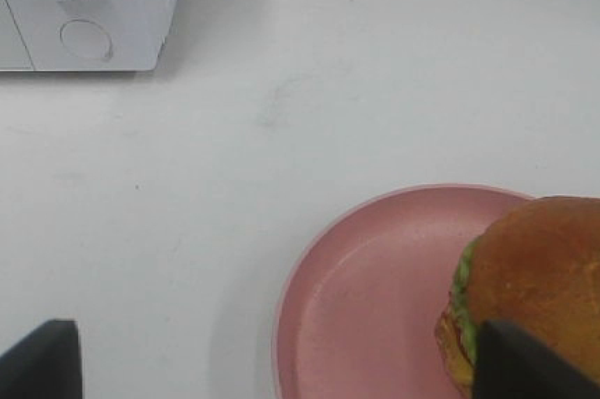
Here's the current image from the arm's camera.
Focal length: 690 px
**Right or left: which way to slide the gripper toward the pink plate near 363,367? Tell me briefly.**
Right, that's it.

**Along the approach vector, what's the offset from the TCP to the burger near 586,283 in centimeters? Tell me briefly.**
It's 14.5 centimeters.

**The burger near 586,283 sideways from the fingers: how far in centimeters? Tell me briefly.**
12.6 centimeters to the right or so.

